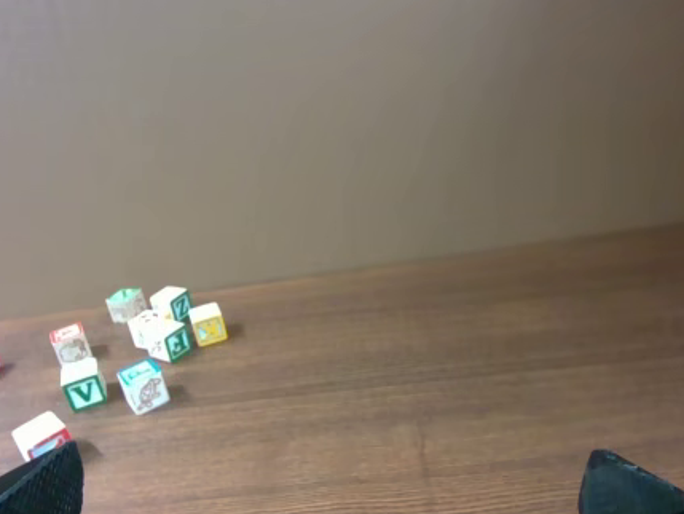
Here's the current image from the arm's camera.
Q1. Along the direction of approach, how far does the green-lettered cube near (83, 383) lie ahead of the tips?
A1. 288 millimeters

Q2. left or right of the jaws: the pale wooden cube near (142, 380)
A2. left

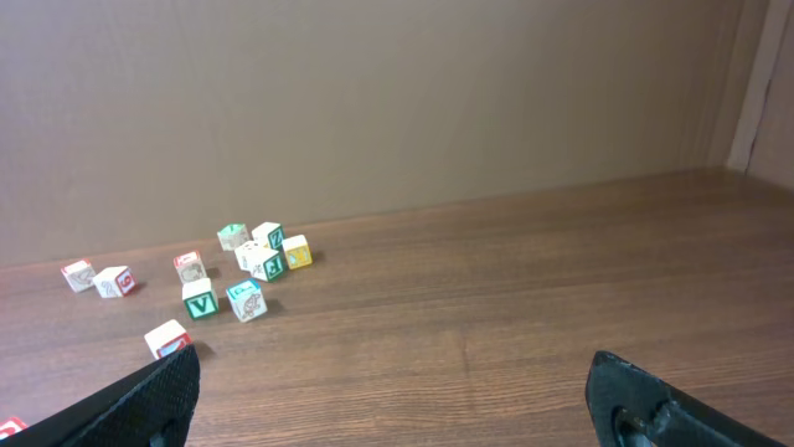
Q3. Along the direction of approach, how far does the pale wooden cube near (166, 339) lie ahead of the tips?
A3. 215 millimeters

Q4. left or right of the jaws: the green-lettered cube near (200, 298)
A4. left

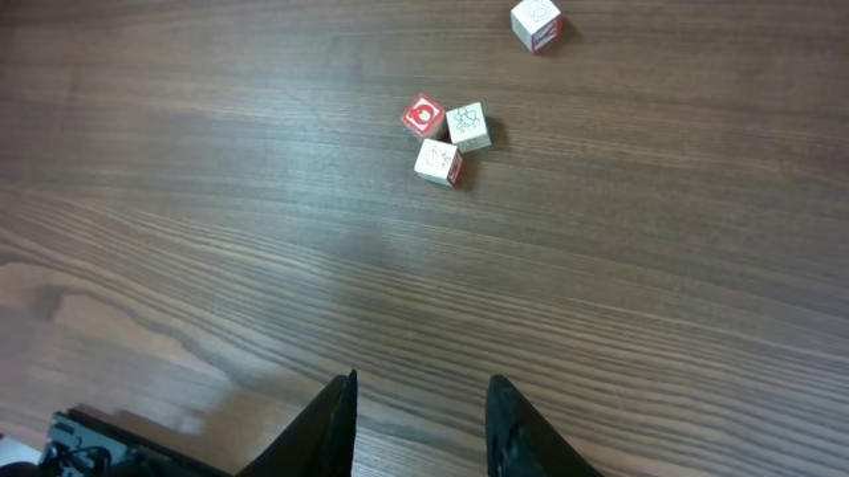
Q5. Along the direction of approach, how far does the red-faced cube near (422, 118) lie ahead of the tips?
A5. 310 millimeters

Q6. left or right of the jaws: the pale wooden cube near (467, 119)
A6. right

